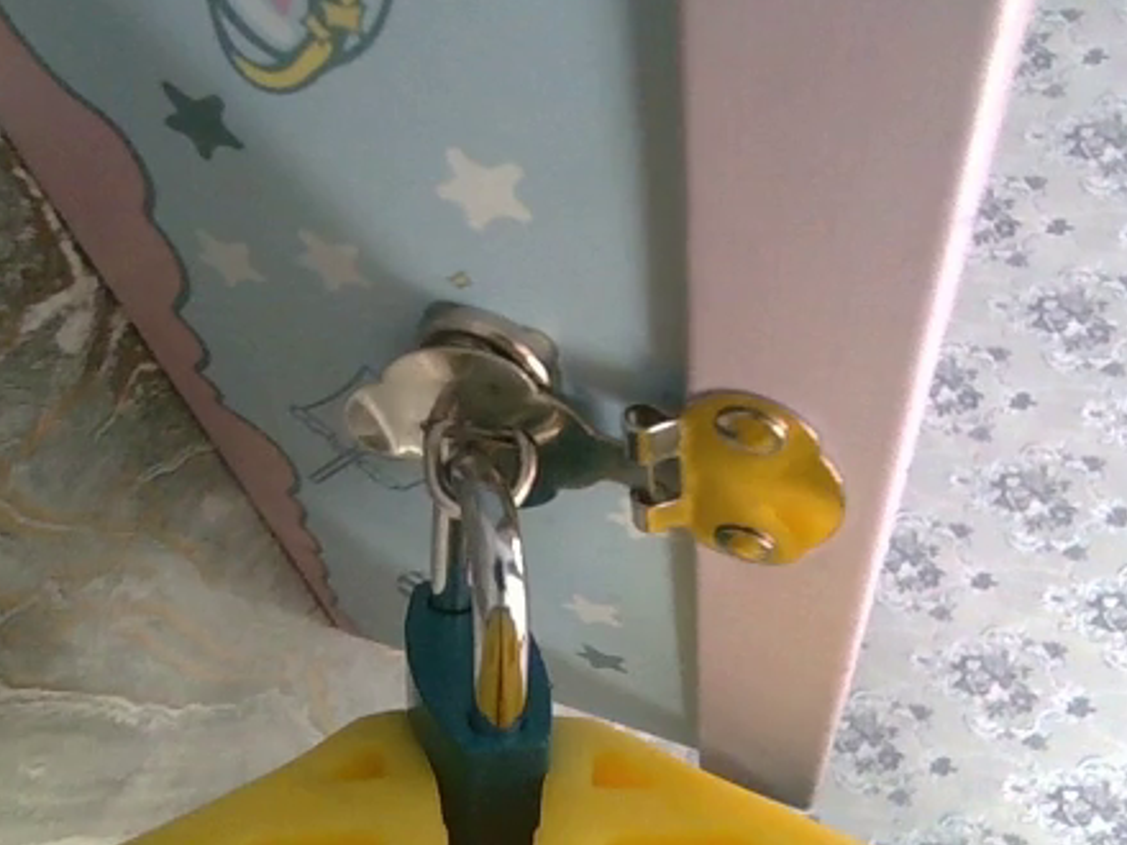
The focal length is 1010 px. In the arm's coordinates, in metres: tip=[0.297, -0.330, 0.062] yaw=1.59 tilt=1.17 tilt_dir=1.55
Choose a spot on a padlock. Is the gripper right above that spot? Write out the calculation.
Padlock: at (467, 674)
Going straight down, the gripper lands at: (95, 650)
Offset right in the image ~ -0.006 m (measured parallel to the ground, though from here the point appears right of the landing spot)
Offset up in the image ~ 0.019 m (measured parallel to the ground, though from here the point appears below the landing spot)
Image right, in the arm's axes = (cos(yaw), sin(yaw)) = (cos(1.59), sin(1.59)) = (-0.019, 1.000)
Image up, in the arm's axes = (-sin(yaw), cos(yaw)) = (-1.000, -0.019)
Move = offset right * image right + offset up * image up = -0.006 * (-0.019, 1.000) + 0.019 * (-1.000, -0.019) = (-0.019, -0.006) m
New position = tip + move = (0.297, -0.330) + (-0.019, -0.006) = (0.278, -0.336) m
Length of the move = sqrt((-0.019)**2 + (-0.006)**2) = 0.01992 m
Lined up (within 0.02 m)? 0.01992 < 0.02, so yes
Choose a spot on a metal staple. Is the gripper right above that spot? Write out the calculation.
Metal staple: at (523, 462)
Going straight down, the gripper lands at: (95, 650)
Offset right in the image ~ 0.004 m
Offset up in the image ~ 0.034 m
Image right, in the arm's axes = (cos(yaw), sin(yaw)) = (cos(1.59), sin(1.59)) = (-0.019, 1.000)
Image up, in the arm's axes = (-sin(yaw), cos(yaw)) = (-1.000, -0.019)
Move = offset right * image right + offset up * image up = 0.004 * (-0.019, 1.000) + 0.034 * (-1.000, -0.019) = (-0.034, 0.003) m
New position = tip + move = (0.297, -0.330) + (-0.034, 0.003) = (0.263, -0.327) m
Length of the move = sqrt((-0.034)**2 + 0.003**2) = 0.034 m
Lined up (within 0.02 m)? 0.034 >= 0.02, so no
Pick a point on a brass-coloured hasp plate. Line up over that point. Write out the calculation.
Brass-coloured hasp plate: at (741, 477)
Going straight down, the gripper lands at: (95, 650)
Offset right in the image ~ 0.002 m
Offset up in the image ~ 0.037 m
Image right, in the arm's axes = (cos(yaw), sin(yaw)) = (cos(1.59), sin(1.59)) = (-0.019, 1.000)
Image up, in the arm's axes = (-sin(yaw), cos(yaw)) = (-1.000, -0.019)
Move = offset right * image right + offset up * image up = 0.002 * (-0.019, 1.000) + 0.037 * (-1.000, -0.019) = (-0.037, 0.001) m
New position = tip + move = (0.297, -0.330) + (-0.037, 0.001) = (0.260, -0.329) m
Length of the move = sqrt((-0.037)**2 + 0.001**2) = 0.037 m
Already lined up (within 0.02 m)? 0.037 >= 0.02, so no
